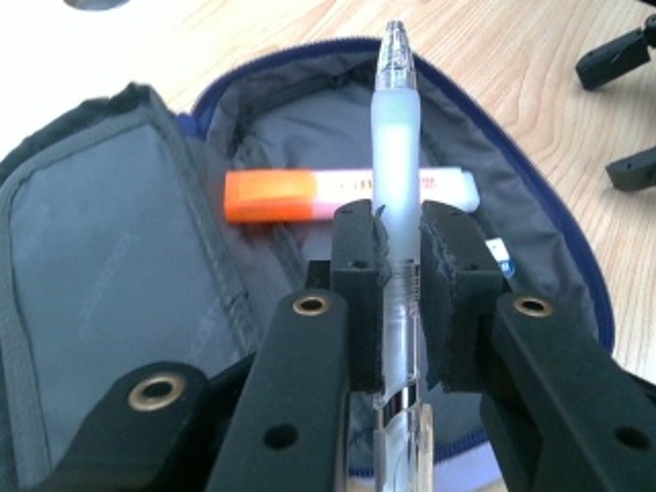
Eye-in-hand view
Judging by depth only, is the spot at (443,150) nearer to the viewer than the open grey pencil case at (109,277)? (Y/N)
N
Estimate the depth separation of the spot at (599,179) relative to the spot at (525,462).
183 mm
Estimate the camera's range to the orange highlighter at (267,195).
203 mm
